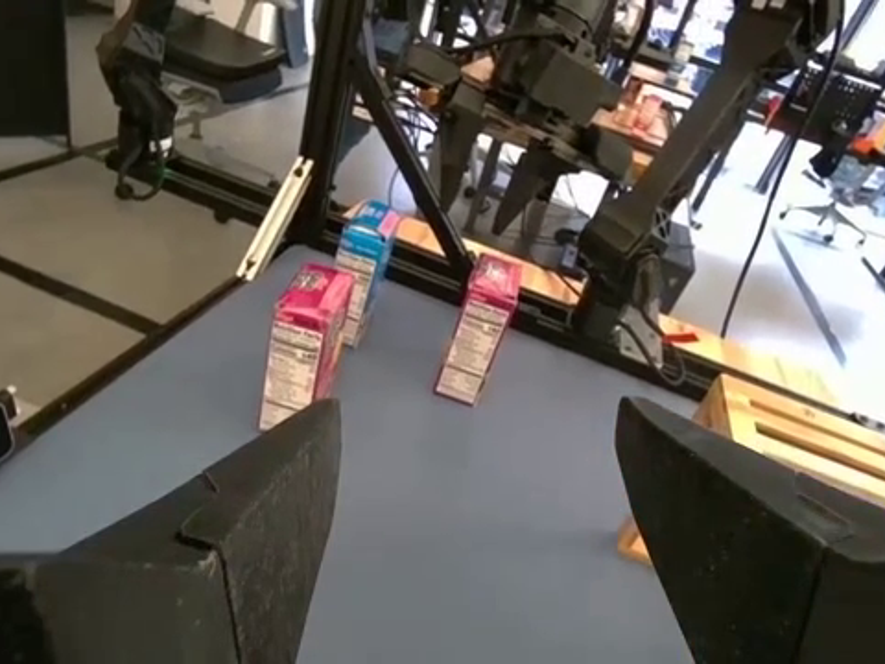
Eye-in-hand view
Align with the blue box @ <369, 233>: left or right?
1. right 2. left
2.
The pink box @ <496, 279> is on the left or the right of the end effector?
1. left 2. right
2.
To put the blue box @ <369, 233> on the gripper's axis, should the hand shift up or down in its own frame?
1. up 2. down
2.
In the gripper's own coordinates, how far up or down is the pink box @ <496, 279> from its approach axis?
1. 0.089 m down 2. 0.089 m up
1.
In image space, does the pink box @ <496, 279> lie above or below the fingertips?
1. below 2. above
2.
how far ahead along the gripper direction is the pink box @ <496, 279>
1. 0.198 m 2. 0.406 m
2.
